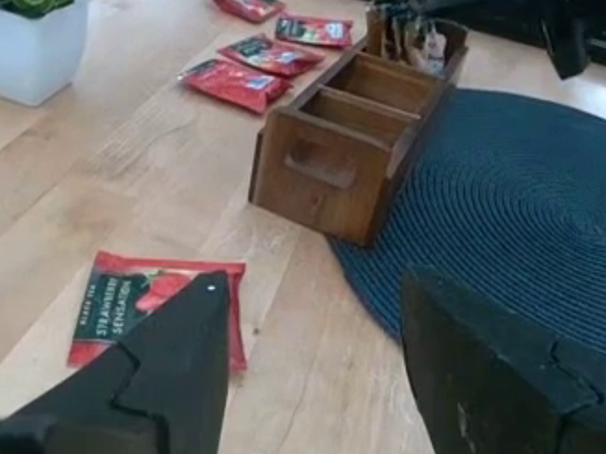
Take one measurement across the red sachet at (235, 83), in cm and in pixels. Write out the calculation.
Physical size ~ 7.5 cm
Endpoints: (190, 68), (276, 98)
Size in pixels = sqrt((276 - 190)**2 + (98 - 68)**2) = 91 px
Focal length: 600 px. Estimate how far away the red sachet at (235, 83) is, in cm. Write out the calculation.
Depth = focal length * physical size / size in pixels = 600 * 7.5 / 91 = 49.5 cm
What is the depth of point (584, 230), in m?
0.39
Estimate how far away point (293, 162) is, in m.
0.34
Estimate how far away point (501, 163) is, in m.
0.44
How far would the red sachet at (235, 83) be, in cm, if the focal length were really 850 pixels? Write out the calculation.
Depth = focal length * physical size / size in pixels = 850 * 7.5 / 91 = 70.1 cm
